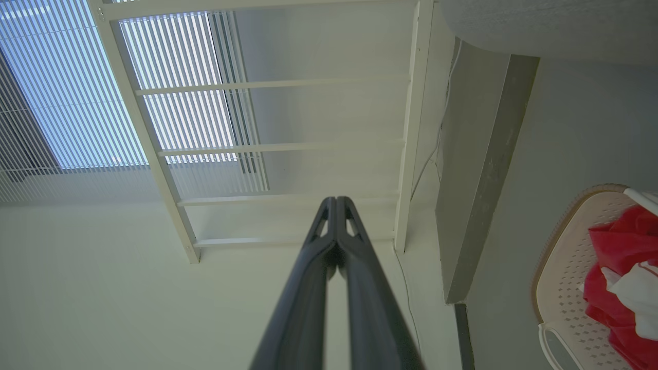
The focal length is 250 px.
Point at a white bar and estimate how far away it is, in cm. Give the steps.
Position in the image: (389, 77)
Edge pixels: (135, 91), (409, 77)
Span in the image = √((409 - 135)² + (91 - 77)²) = 274 px
True span ≈ 82.5 cm
Depth = focal length · true span / span in the image = 250 · 82.5 / 274 = 75.3 cm
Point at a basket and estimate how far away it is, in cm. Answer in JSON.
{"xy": [567, 261], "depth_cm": 40.3}
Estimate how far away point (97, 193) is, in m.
1.214
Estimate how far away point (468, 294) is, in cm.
94.6
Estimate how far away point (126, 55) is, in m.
0.709
